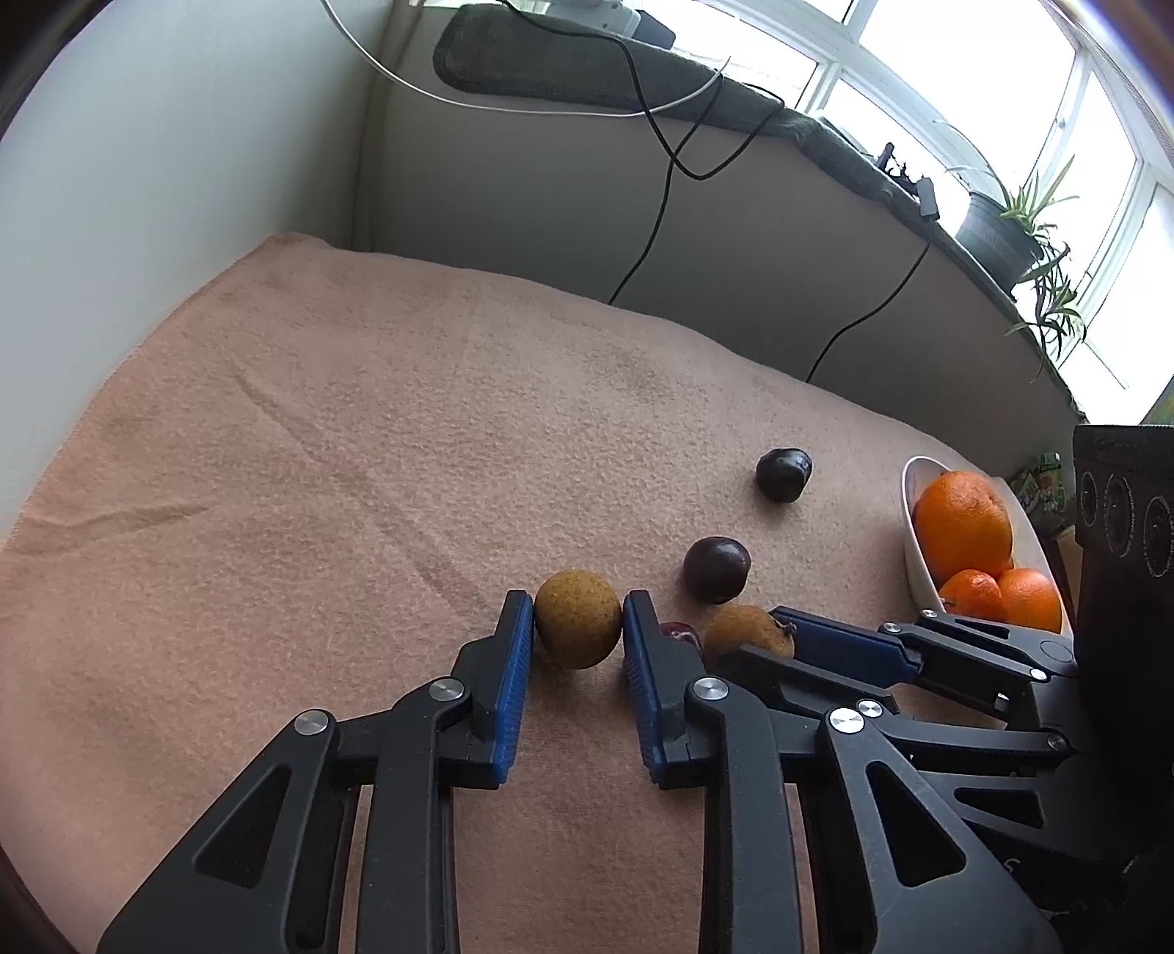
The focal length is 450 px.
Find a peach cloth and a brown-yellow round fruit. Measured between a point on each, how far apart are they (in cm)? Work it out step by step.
Peach cloth: pixel (312, 488), depth ≈ 13.3 cm
Brown-yellow round fruit: pixel (577, 607), depth ≈ 11.7 cm
Offset in the image plane ≈ 9.4 cm
Depth offset = 13.3 - 11.7 = 1.6 cm
Distance = sqrt(offset in the image plane^2 + depth offset^2) = sqrt(9.4^2 + 1.6^2) = 9.5 cm
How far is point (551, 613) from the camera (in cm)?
11.8
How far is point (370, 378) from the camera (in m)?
0.170
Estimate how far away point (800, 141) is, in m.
0.270
